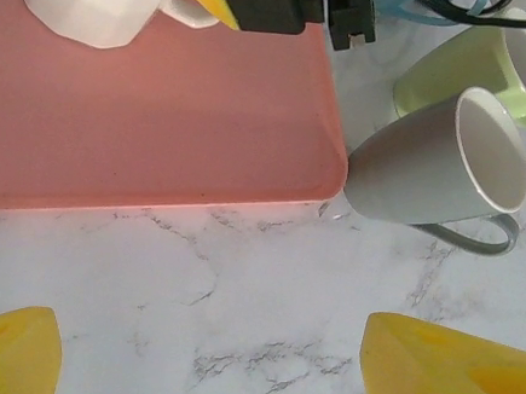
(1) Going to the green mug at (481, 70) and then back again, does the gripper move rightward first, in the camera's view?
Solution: yes
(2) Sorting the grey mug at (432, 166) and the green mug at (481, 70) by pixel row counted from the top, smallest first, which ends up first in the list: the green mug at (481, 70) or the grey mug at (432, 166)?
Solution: the green mug
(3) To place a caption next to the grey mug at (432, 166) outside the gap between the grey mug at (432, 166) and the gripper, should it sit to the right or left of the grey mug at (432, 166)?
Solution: right
